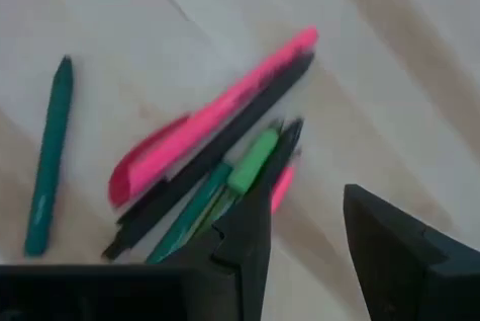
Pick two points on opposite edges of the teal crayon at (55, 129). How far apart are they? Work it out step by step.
True size ~ 8.9 cm
Endpoints: (34, 256), (68, 56)
Size in pixels = sqrt((68 - 34)**2 + (256 - 56)**2) = 203 px
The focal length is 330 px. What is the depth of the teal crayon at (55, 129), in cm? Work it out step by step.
Distance = focal length * true size / size in pixels = 330 * 8.9 / 203 = 14.5 cm
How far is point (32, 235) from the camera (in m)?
0.138
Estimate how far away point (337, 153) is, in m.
0.187
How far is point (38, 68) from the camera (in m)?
0.149
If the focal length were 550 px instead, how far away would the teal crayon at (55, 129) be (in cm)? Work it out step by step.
Distance = focal length * true size / size in pixels = 550 * 8.9 / 203 = 24.1 cm
